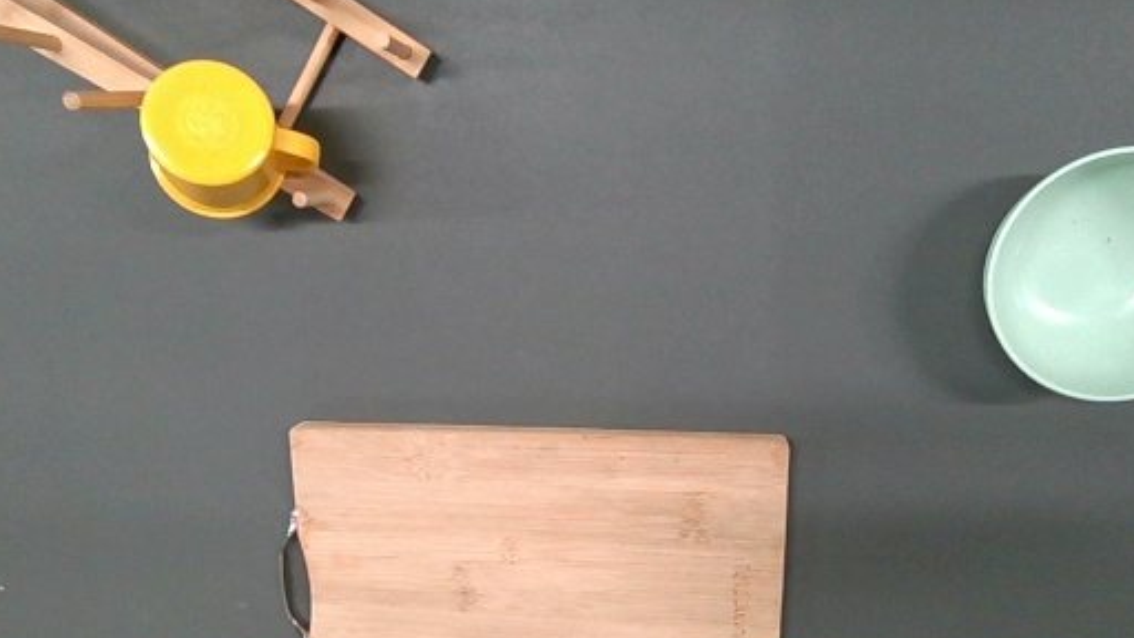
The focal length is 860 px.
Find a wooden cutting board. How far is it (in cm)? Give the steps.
Pixel: (530, 590)
Edge pixels: (311, 589), (780, 602)
Span in pixels = sqrt((780 - 311)**2 + (602 - 589)**2) = 469 px
True span ~ 32.4 cm
Distance from the camera = focal length * true span / span in pixels = 860 * 32.4 / 469 = 59.4 cm
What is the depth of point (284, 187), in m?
0.507
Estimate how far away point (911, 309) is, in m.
0.519
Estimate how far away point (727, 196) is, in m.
0.520
